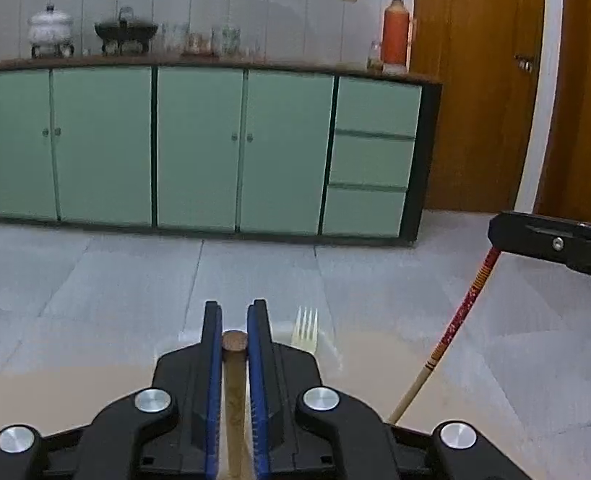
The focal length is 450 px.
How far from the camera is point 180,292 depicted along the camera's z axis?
1.559 meters

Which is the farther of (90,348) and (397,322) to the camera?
(397,322)

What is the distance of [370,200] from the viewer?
6.361ft

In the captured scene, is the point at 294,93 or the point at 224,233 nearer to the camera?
the point at 294,93

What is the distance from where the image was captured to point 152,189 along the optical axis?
6.008 feet

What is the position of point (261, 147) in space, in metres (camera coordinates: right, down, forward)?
(-0.138, -0.380, 1.792)

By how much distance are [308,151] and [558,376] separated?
4.310 feet

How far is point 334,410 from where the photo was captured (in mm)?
78

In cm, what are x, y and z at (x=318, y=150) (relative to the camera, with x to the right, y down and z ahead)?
(10.1, -37.0, 181.8)

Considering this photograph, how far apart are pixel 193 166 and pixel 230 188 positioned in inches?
7.14

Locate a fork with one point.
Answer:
[305, 330]

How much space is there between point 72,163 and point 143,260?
54.6cm

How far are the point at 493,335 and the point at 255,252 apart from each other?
1.032 meters

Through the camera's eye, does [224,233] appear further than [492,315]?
Yes

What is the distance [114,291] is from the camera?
4.903ft

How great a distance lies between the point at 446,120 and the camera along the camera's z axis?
2.382 m

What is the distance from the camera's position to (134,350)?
4.053ft

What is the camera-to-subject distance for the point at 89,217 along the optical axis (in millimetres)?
1860

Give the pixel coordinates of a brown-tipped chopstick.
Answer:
(235, 400)
